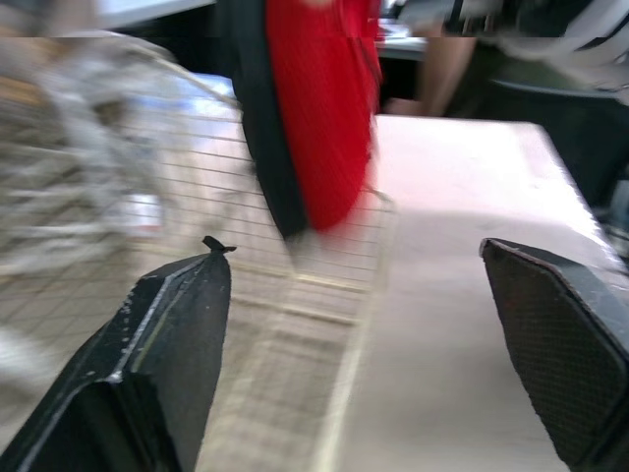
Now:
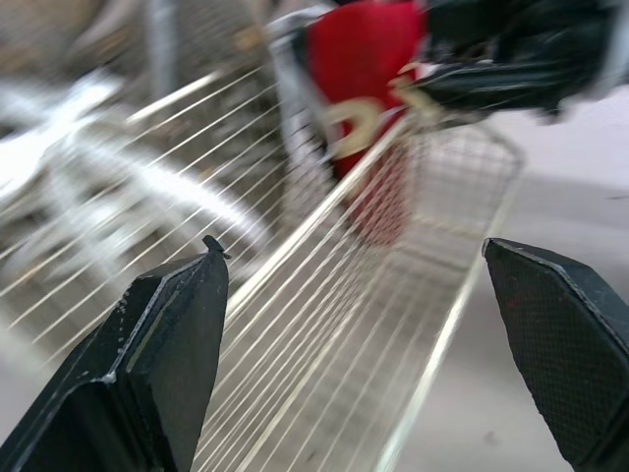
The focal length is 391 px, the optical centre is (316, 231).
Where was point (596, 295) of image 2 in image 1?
on the gripper
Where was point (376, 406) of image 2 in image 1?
out of view
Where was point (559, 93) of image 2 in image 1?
moved
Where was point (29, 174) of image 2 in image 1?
out of view
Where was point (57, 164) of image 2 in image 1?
out of view
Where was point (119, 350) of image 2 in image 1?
on the gripper
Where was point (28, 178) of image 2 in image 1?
out of view
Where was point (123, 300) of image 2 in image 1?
on the gripper
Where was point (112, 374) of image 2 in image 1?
on the gripper
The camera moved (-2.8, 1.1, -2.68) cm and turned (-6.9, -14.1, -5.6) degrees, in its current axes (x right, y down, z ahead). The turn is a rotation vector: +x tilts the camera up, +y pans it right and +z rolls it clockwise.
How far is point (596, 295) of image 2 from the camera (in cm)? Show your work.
Same point in image 1: it moves with the camera, so can't triangulate
Depth ≈ 6.7 cm
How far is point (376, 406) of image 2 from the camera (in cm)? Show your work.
Same point in image 1: out of view, so can't triangulate
Depth ≈ 23.5 cm
